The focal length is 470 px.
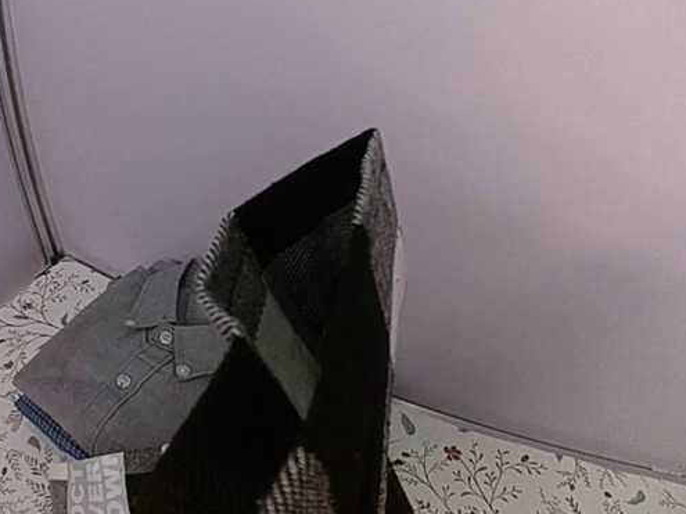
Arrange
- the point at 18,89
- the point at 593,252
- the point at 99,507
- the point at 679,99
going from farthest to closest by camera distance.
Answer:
1. the point at 18,89
2. the point at 593,252
3. the point at 99,507
4. the point at 679,99

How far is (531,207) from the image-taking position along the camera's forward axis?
0.337 meters

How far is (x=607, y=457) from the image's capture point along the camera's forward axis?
17.38 inches

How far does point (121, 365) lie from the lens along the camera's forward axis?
0.378 m

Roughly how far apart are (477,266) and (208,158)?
0.886 feet

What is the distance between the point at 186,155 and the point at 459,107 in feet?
0.900

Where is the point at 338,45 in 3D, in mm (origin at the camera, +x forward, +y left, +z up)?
(329, 3, 158)

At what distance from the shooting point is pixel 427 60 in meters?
0.309

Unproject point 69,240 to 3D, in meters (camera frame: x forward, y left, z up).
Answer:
(0.641, 0.418, 0.020)

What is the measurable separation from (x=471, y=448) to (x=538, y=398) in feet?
0.285

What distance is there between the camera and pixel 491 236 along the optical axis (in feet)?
1.193

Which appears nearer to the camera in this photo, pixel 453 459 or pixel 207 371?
pixel 207 371

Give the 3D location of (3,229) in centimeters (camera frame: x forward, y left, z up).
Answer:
(57.5, 50.3, 3.3)

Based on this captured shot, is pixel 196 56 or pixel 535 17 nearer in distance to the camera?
pixel 535 17

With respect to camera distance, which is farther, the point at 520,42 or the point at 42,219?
the point at 42,219

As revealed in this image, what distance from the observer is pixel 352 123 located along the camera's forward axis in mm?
361

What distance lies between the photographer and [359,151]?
0.312 ft

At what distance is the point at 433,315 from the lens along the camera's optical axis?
43.2 cm

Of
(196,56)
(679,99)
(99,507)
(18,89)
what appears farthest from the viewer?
(18,89)

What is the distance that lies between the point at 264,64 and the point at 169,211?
22.0 centimetres

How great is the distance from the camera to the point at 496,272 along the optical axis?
1.245 feet

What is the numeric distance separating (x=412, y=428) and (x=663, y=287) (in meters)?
0.285

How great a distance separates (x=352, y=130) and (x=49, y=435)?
39.1 centimetres
